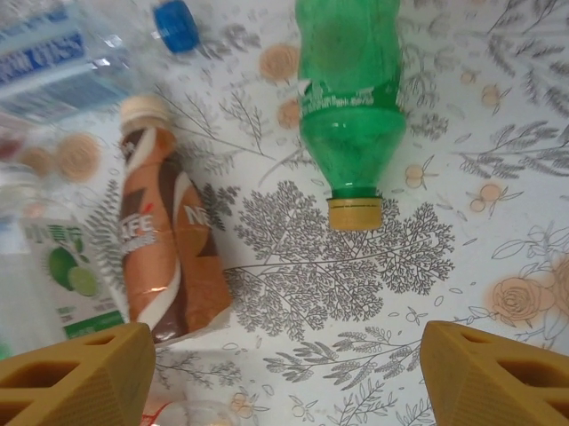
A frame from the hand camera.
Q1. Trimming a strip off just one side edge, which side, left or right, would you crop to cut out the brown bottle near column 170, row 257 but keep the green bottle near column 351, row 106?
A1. Left.

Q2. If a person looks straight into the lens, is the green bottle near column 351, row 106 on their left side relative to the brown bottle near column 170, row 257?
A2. Yes.

